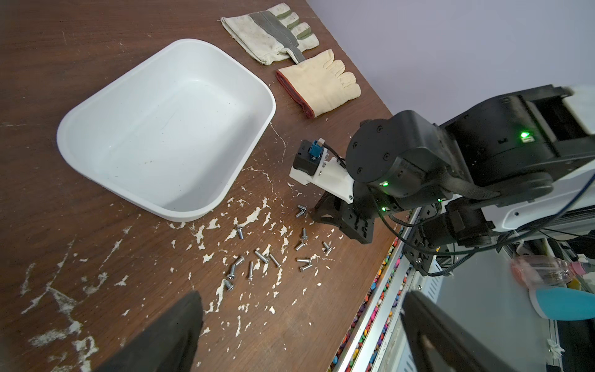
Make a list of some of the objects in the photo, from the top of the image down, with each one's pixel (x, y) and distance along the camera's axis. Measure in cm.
- beige work glove: [320, 83]; 49.4 cm
- white plastic bin: [170, 136]; 29.8 cm

